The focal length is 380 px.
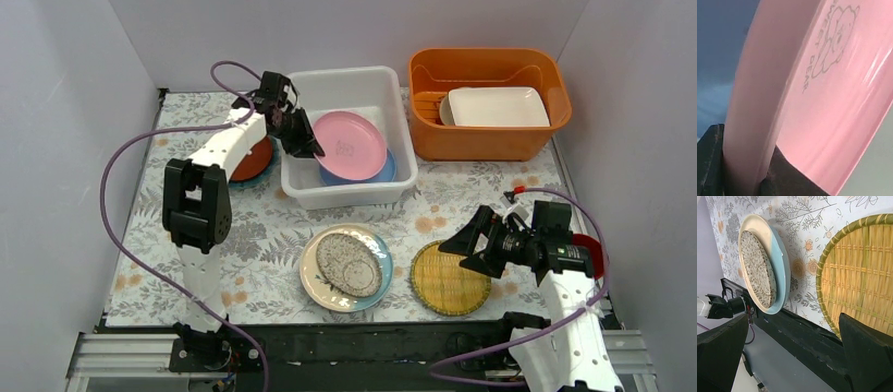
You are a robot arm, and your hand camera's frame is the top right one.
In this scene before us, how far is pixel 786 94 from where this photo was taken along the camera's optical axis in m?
0.091

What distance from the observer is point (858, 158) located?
0.813ft

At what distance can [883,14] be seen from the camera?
0.225m

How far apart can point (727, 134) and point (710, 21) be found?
0.133 meters

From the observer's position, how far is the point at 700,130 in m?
0.243

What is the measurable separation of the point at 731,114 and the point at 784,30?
1.20 inches

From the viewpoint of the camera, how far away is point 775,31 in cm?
9.2

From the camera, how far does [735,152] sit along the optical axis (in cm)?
10.7

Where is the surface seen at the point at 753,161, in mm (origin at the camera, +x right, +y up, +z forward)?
(-11, -17, 102)

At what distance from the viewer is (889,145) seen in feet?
1.028

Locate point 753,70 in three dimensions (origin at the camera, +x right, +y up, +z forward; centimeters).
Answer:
(-1.1, 0.7, 9.8)

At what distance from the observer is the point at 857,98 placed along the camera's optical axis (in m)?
0.246

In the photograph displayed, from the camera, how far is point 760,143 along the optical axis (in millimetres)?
98

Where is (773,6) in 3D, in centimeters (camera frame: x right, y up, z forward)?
(-0.5, 2.2, 9.3)
